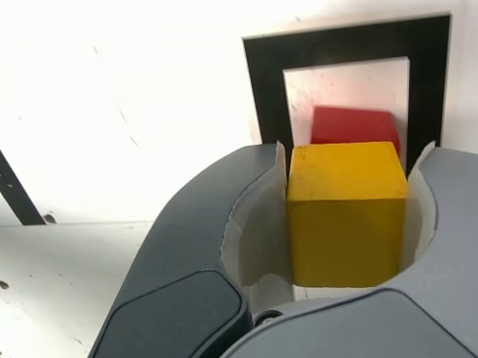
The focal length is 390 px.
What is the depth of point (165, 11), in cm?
18.5
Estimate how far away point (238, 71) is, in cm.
19.7
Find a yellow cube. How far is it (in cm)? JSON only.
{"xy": [348, 190], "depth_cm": 11.8}
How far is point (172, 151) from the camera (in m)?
0.229
